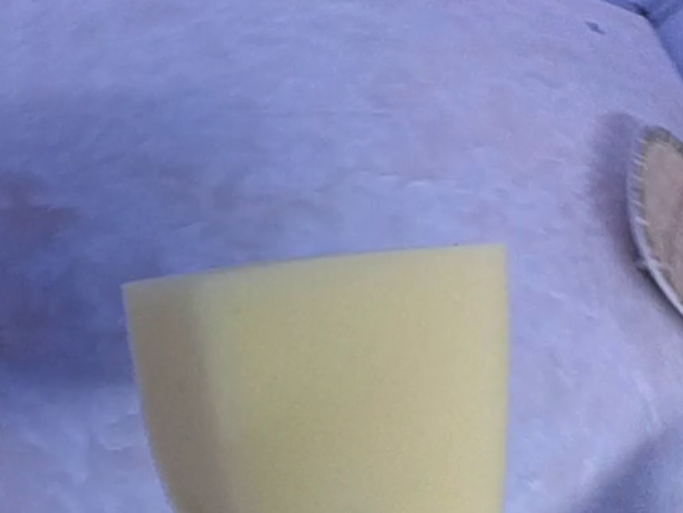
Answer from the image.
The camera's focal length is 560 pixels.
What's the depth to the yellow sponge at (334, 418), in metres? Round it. 0.08 m
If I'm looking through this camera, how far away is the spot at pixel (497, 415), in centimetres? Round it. 11 cm
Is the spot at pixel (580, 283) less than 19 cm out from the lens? no
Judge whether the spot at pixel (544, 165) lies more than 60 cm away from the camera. no
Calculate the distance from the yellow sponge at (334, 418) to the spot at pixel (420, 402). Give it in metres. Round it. 0.02 m
